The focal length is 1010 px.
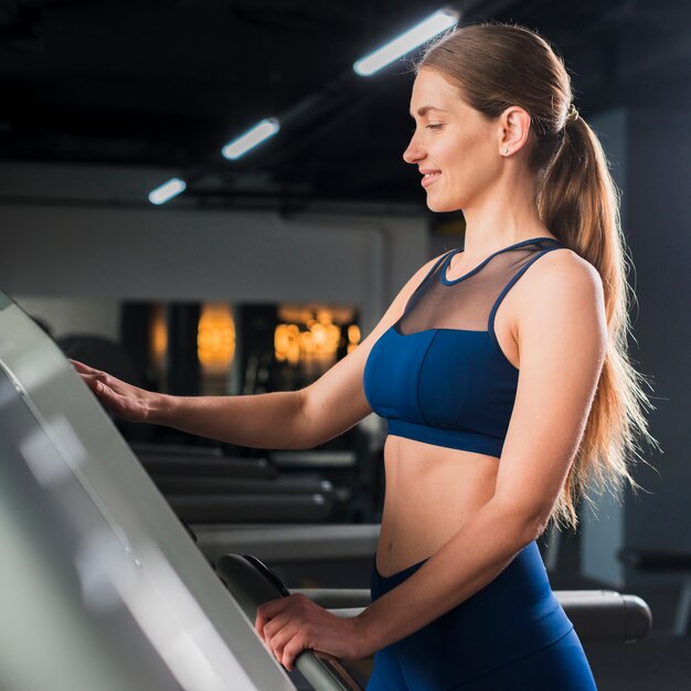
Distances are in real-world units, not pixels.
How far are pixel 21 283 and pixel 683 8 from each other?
674 cm

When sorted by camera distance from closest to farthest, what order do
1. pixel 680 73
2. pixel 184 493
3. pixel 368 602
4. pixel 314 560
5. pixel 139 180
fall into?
pixel 368 602
pixel 314 560
pixel 184 493
pixel 680 73
pixel 139 180

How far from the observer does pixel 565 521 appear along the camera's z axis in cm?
136

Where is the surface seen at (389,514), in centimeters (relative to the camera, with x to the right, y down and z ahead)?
(5, 18, 110)

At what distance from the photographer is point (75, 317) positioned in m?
10.1

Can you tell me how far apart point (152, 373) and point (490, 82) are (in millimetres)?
9539

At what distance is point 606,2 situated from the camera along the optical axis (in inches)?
213

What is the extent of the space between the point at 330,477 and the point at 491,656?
914cm

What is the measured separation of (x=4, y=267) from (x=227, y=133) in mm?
2479

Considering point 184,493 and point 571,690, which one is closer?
point 571,690

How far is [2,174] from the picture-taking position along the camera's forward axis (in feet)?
32.8

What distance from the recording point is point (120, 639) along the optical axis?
578mm

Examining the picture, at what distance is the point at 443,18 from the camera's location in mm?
3951

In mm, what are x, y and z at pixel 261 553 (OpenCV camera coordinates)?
(-251, 618, 3014)

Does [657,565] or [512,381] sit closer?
[512,381]

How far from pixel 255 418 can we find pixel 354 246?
9.93 m

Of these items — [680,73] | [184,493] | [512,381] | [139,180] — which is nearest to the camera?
[512,381]

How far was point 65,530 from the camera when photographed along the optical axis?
0.59m

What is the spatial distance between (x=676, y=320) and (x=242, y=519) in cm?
350

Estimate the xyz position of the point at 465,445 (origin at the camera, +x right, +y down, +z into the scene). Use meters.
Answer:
(0.12, 0.10, 1.00)

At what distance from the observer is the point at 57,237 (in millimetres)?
10008

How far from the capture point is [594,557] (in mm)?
6645

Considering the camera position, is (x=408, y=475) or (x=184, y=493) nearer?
(x=408, y=475)
